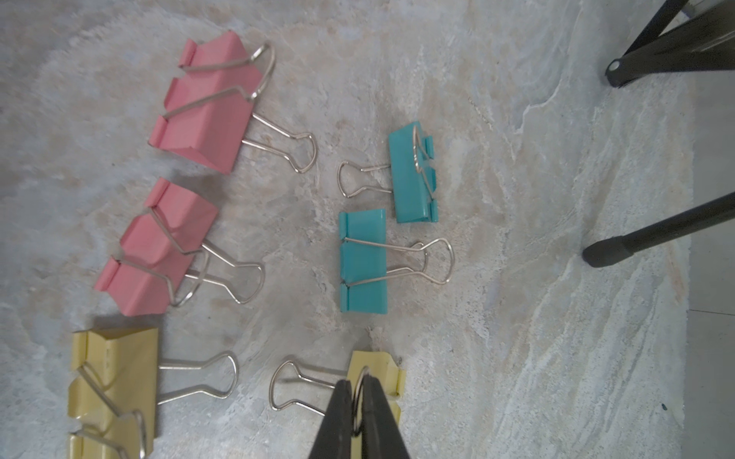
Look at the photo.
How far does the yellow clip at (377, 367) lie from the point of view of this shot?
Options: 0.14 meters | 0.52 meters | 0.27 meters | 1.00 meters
0.14 meters
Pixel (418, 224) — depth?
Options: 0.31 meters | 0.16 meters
0.16 meters
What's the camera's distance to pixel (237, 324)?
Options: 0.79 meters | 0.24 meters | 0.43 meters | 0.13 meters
0.13 meters
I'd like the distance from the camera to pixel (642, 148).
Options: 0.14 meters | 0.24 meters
0.24 meters
